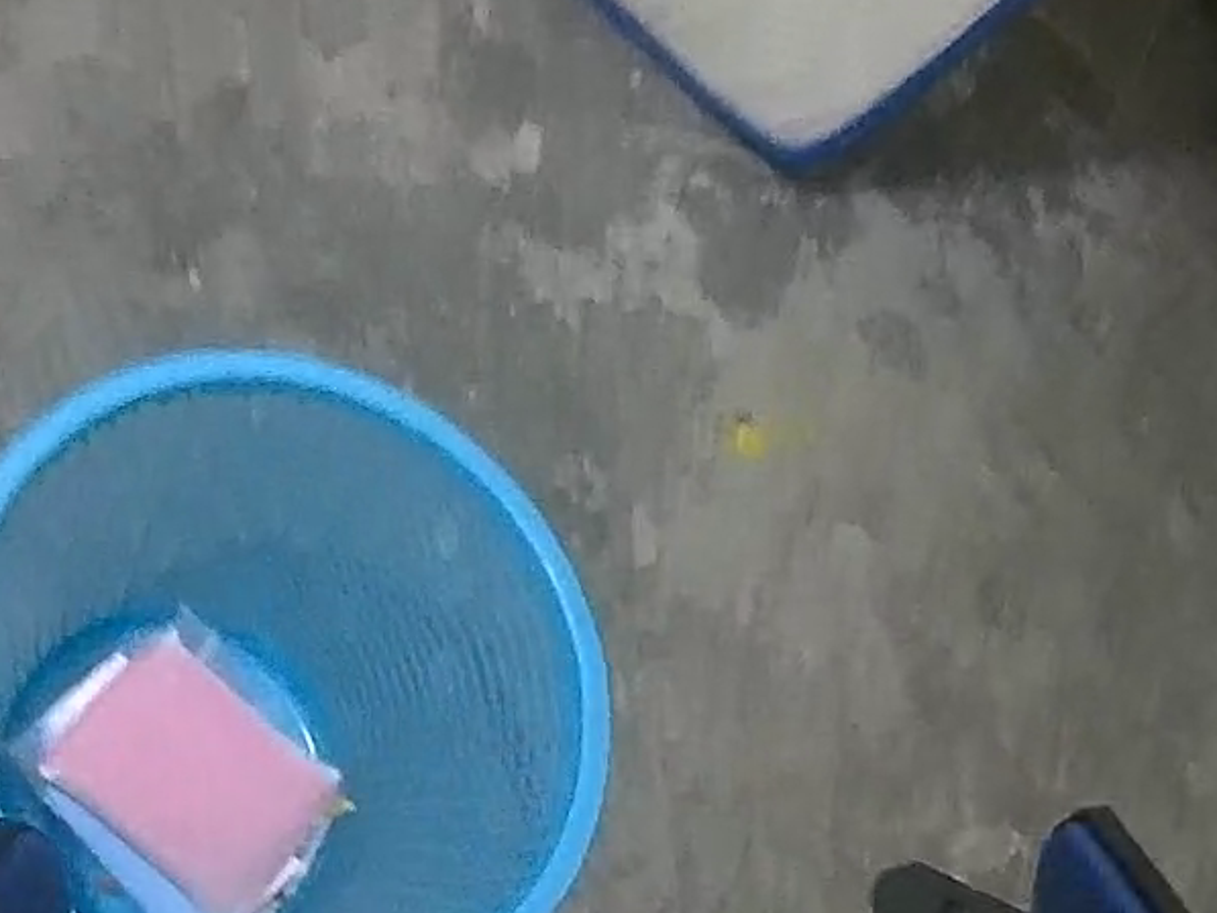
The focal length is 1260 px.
### Gust hitting the pink sponge on its outward-facing side: would it move right or left in the photo?
right

### With col = 1 - int(2 * x / width), which index would the pink sponge get, column 0 or column 1?
column 1

